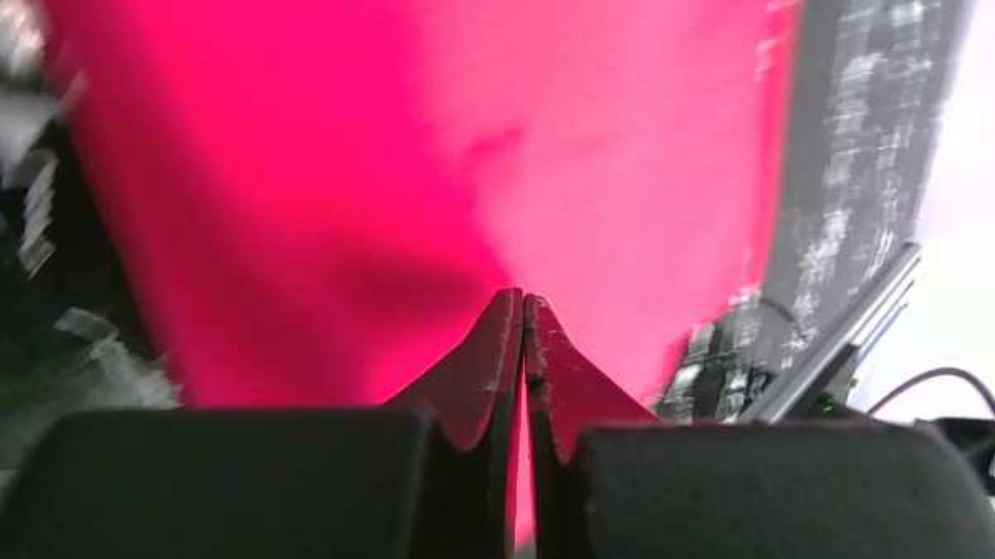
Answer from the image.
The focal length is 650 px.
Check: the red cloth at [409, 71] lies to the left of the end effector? yes
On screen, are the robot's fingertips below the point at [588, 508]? no
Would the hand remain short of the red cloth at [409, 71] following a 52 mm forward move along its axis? no
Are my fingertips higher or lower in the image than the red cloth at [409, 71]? lower
